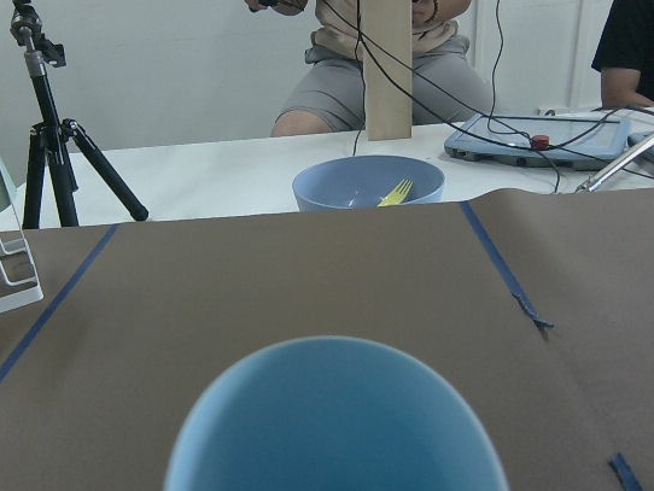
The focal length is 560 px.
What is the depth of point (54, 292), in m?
0.529
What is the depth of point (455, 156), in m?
1.053
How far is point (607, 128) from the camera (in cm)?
103.6
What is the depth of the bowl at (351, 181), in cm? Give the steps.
True span: about 19.7 cm
Edges: (292, 186), (443, 176)
Apparent span = sqrt((443 - 292)^2 + (186 - 176)^2) = 151 px
Distance from the camera = focal length * true span / apparent span = 560 * 19.7 / 151 = 73.1 cm
